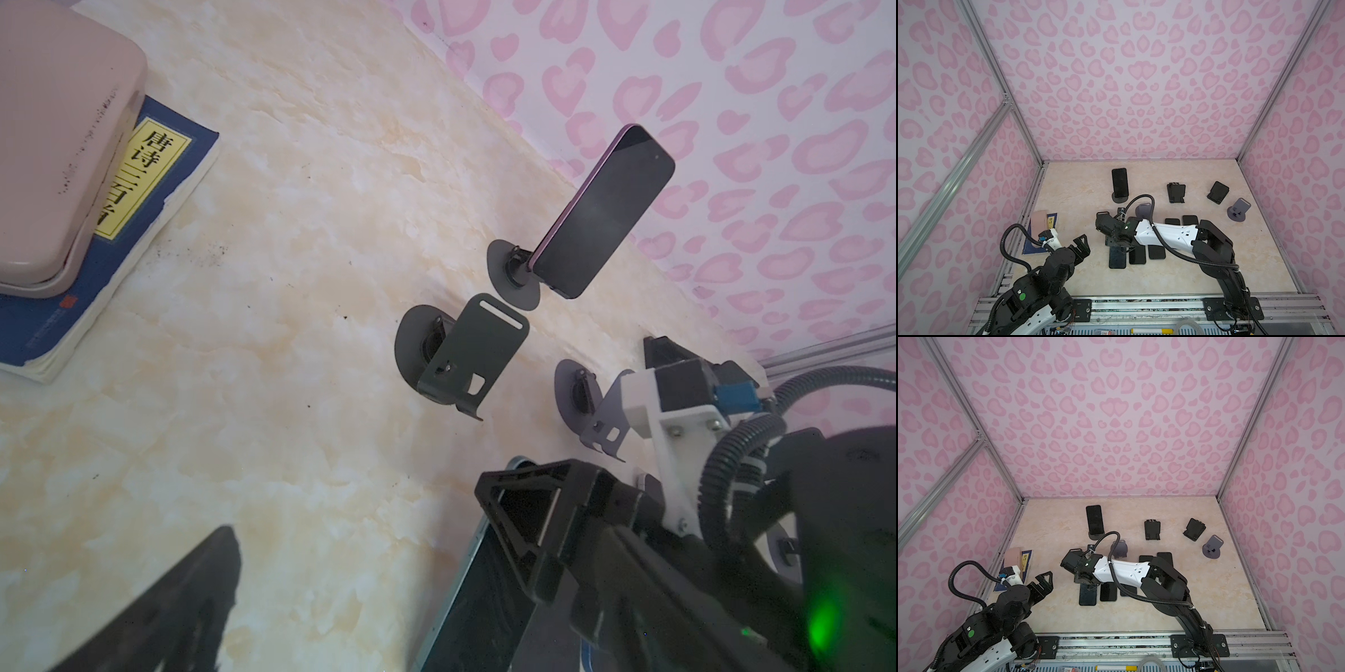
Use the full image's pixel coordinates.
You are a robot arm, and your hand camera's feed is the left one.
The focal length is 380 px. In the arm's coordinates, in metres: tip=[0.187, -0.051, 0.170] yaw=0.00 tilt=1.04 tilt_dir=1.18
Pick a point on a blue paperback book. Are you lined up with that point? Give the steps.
Blue paperback book: at (6, 322)
Spot straight below the gripper: (257, 544)
Error right in the image ≈ -0.133 m
Error up in the image ≈ 0.091 m
Image right, in the arm's axes = (cos(yaw), sin(yaw)) = (cos(0.00), sin(0.00)) = (1.000, 0.000)
Image up, in the arm's axes = (-sin(yaw), cos(yaw)) = (0.000, 1.000)
Move = error right × image right + error up × image up = -0.133 × (1.000, 0.000) + 0.091 × (0.000, 1.000) = (-0.133, 0.091) m
New position = tip + move = (0.187, -0.051) + (-0.133, 0.091) = (0.054, 0.040) m
Distance to move = √((-0.133)² + 0.091²) = 0.161 m
Lined up (within 0.02 m)? 0.161 ≥ 0.02, so no
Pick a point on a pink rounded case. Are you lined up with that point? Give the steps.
Pink rounded case: at (6, 141)
Spot straight below the gripper: (257, 544)
Error right in the image ≈ -0.154 m
Error up in the image ≈ 0.165 m
Image right, in the arm's axes = (cos(yaw), sin(yaw)) = (cos(0.00), sin(0.00)) = (1.000, 0.000)
Image up, in the arm's axes = (-sin(yaw), cos(yaw)) = (0.000, 1.000)
Move = error right × image right + error up × image up = -0.154 × (1.000, 0.000) + 0.165 × (0.000, 1.000) = (-0.154, 0.165) m
New position = tip + move = (0.187, -0.051) + (-0.154, 0.165) = (0.033, 0.114) m
Distance to move = √((-0.154)² + 0.165²) = 0.226 m
Lined up (within 0.02 m)? 0.226 ≥ 0.02, so no
